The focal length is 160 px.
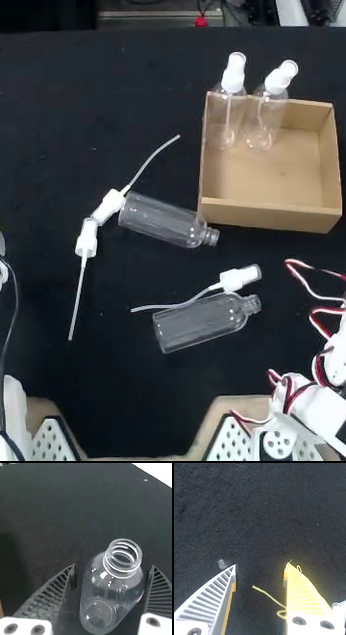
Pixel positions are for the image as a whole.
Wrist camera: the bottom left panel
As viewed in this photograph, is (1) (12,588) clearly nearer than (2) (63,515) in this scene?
Yes

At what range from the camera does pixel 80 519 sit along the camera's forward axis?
0.873ft

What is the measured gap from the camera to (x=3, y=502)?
28.8cm

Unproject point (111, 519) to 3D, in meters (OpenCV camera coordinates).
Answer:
(0.043, -0.050, 0.272)

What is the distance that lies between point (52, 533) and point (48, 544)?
20mm

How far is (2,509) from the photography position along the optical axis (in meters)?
0.28

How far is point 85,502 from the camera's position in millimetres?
295

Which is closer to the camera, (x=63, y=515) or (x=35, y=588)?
(x=35, y=588)

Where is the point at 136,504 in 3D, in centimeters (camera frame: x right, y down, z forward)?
(9.5, -8.4, 30.0)

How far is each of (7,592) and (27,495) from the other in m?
0.18

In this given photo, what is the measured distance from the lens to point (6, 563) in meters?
0.22

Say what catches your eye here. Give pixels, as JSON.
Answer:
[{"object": "uncapped clear bottle", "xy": [113, 584]}]

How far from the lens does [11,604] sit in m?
0.19

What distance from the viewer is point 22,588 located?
0.20 meters

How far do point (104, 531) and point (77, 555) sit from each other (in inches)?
2.51

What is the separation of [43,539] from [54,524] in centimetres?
3.4

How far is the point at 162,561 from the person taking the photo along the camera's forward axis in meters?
0.22
